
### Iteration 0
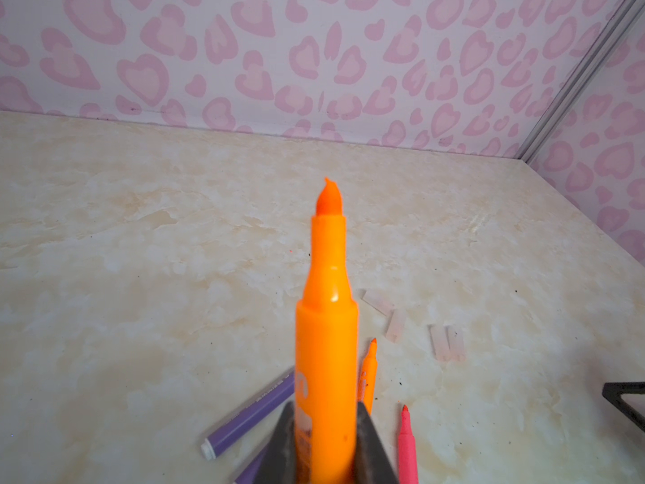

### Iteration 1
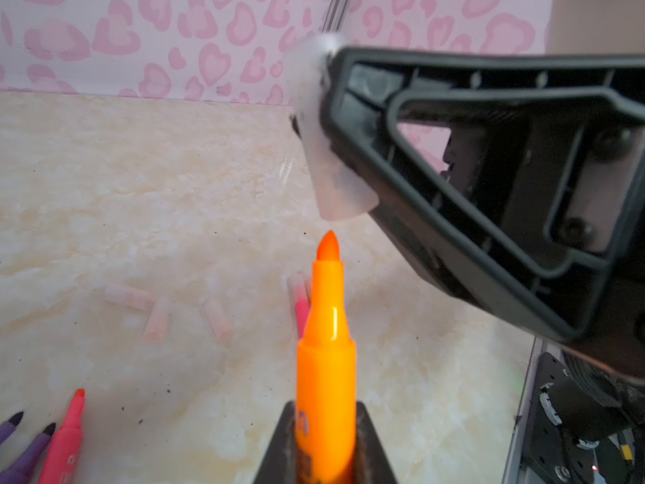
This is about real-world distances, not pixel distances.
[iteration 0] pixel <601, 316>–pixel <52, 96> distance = 90 cm
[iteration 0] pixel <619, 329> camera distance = 44 cm
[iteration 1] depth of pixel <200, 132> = 52 cm
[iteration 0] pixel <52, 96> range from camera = 48 cm
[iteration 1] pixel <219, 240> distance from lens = 36 cm
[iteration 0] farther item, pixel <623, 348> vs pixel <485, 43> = pixel <485, 43>
